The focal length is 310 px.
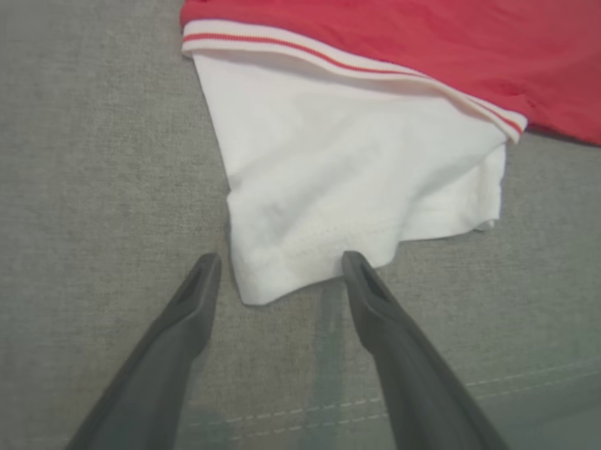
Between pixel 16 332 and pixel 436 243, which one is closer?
pixel 16 332

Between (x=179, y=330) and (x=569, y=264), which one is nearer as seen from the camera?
(x=179, y=330)

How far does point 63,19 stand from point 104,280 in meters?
0.117

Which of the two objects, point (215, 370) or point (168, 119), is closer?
point (215, 370)

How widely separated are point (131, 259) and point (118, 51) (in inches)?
3.51

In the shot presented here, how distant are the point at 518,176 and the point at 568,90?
7.9 cm

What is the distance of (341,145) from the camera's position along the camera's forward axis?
0.125 m

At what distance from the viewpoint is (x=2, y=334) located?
82 mm

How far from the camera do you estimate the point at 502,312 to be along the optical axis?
128 mm

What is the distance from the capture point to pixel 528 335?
0.420ft

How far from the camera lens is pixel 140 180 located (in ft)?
0.345

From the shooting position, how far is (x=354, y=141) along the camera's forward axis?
127 millimetres

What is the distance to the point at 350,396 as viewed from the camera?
10.3 cm

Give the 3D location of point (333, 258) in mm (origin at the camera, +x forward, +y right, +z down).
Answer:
(116, 12, 13)

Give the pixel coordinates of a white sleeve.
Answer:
(350, 175)

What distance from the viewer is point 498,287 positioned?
13.1 centimetres

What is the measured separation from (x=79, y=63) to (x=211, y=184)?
0.074 meters

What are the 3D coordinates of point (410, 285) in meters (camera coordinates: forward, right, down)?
(0.121, 0.043, 0.024)
